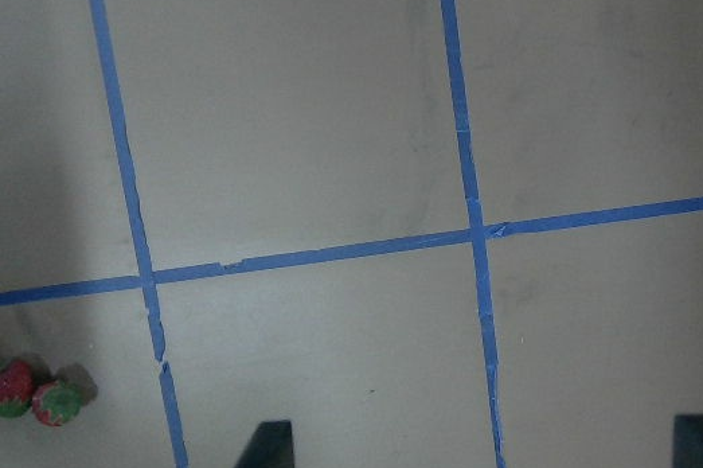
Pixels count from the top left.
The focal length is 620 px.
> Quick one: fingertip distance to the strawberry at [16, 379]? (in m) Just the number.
0.42
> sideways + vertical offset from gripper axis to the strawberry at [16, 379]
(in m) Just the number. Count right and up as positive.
[-0.31, -0.09]
